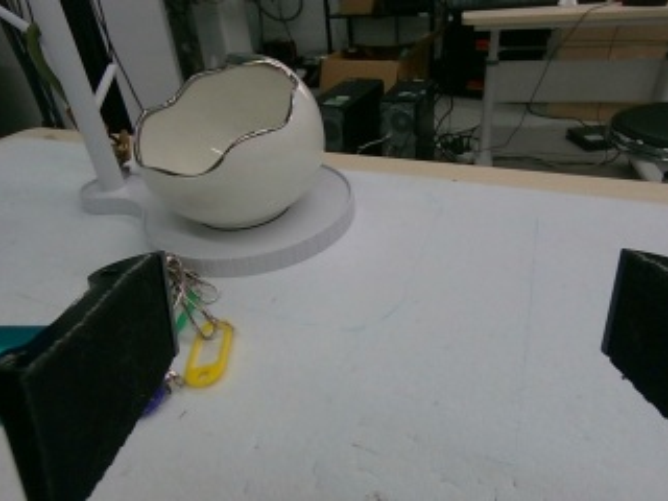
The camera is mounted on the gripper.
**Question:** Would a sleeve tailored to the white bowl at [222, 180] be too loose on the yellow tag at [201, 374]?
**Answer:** yes

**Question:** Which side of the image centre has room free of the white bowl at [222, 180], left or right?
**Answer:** right

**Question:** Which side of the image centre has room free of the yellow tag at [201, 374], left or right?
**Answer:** right

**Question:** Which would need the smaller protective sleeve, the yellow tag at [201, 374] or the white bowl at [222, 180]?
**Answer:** the yellow tag

